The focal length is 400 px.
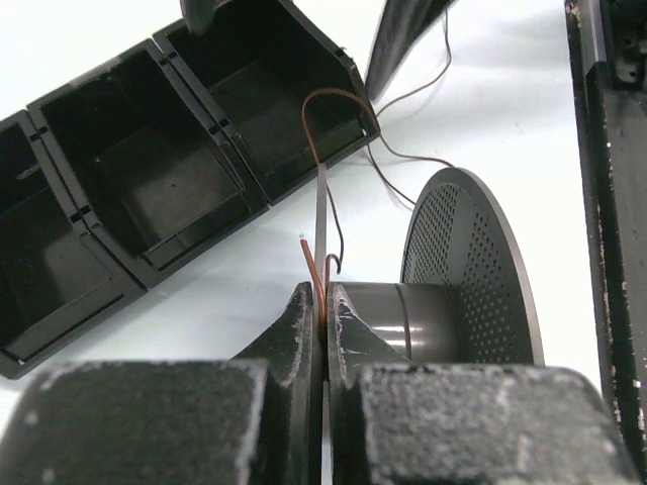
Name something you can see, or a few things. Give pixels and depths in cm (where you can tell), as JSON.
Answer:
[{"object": "cable", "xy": [312, 149]}, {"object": "dark grey spool", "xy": [460, 273], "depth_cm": 17.4}, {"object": "black tray", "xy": [152, 172], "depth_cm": 38.8}]

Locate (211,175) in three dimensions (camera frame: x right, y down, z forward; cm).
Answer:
(-11.1, -6.8, 38.1)

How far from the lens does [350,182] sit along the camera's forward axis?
373 mm

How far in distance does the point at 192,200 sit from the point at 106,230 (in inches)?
3.77

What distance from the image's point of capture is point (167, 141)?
1.307ft

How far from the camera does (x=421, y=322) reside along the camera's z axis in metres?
0.184

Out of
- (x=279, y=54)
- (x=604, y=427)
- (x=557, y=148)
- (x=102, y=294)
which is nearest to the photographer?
(x=604, y=427)

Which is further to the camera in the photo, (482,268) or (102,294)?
(102,294)

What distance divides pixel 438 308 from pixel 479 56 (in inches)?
13.44

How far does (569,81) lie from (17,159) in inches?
20.93

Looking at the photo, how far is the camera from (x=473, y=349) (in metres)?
0.163

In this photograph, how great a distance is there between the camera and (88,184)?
0.320 metres

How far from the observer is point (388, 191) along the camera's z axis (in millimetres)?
367

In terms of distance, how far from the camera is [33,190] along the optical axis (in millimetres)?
382

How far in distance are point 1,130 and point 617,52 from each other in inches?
22.53

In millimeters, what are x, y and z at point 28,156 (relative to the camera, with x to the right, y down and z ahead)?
(-269, -81, 353)

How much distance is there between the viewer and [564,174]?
36.2 centimetres

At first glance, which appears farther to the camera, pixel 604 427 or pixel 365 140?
pixel 365 140
